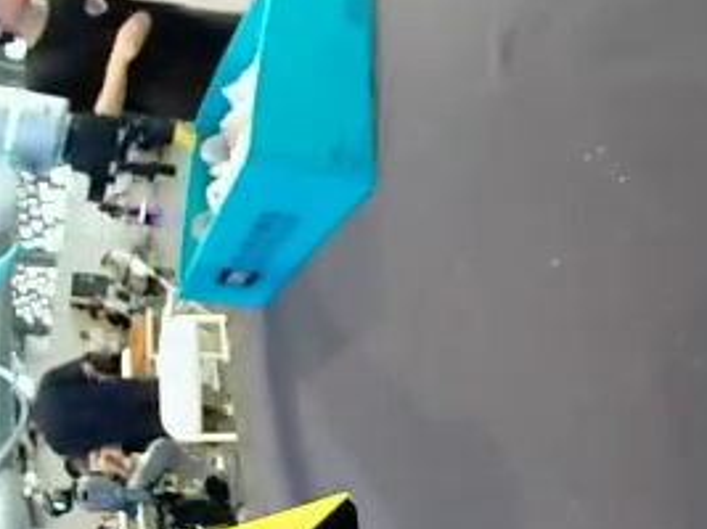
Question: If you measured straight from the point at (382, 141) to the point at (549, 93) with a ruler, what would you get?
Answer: Approx. 23.4 cm.

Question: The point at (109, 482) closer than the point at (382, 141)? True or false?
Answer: False.

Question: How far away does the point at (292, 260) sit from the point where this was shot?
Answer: Approx. 70.9 cm.

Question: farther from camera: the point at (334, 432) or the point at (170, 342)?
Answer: The point at (170, 342).

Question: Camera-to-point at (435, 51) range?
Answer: Approx. 50.4 cm.

